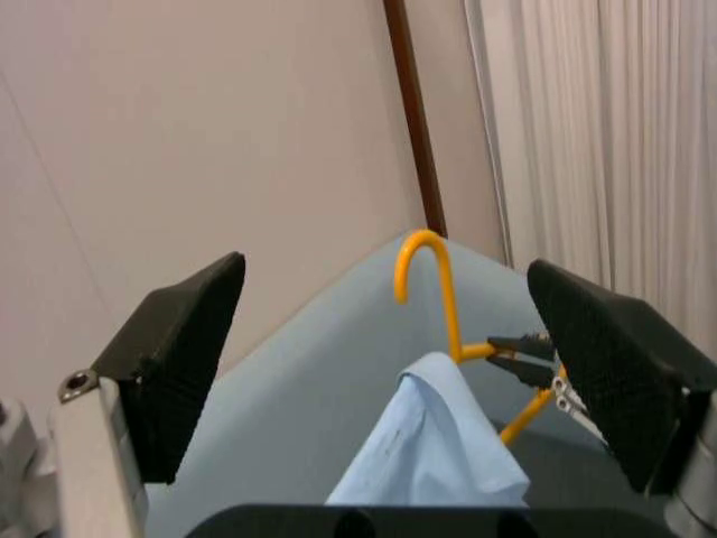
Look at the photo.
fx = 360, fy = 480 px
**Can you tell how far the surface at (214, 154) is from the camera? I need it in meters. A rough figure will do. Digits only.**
0.63

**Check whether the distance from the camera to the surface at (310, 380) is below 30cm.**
No

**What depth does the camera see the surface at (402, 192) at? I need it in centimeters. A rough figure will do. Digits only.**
94

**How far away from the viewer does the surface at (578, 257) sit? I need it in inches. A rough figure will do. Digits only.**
44

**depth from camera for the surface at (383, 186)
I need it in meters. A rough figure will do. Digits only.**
0.89

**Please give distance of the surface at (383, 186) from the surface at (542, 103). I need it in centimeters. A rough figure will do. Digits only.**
52

